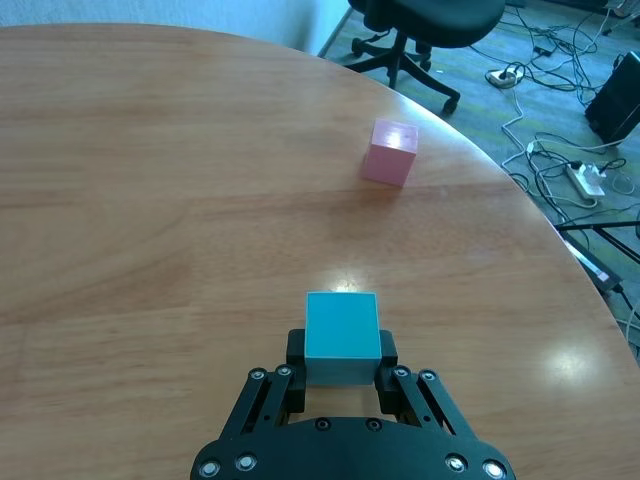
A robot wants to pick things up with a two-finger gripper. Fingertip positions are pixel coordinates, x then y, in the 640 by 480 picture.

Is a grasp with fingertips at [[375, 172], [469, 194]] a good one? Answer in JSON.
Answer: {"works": false, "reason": "finger_hits_object"}

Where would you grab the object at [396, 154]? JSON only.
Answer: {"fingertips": [[350, 153], [422, 170]]}

